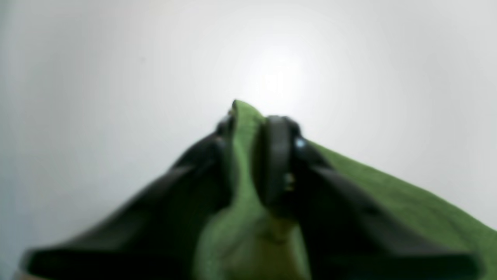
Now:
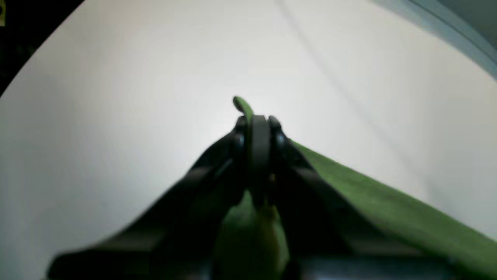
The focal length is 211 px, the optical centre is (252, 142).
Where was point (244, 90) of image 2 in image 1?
out of view
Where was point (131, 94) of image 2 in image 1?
out of view
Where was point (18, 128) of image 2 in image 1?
out of view
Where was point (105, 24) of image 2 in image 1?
out of view
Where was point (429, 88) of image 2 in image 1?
out of view
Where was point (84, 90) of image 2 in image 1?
out of view
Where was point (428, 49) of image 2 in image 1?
out of view
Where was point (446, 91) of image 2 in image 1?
out of view
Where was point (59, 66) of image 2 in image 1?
out of view
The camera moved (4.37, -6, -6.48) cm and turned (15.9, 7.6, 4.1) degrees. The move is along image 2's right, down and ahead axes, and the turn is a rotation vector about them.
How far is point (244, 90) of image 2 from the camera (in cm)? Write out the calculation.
Match in image 1: out of view, so can't triangulate
Depth ≈ 25.0 cm
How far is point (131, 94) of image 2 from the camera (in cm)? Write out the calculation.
Match in image 1: out of view, so can't triangulate
Depth ≈ 22.2 cm
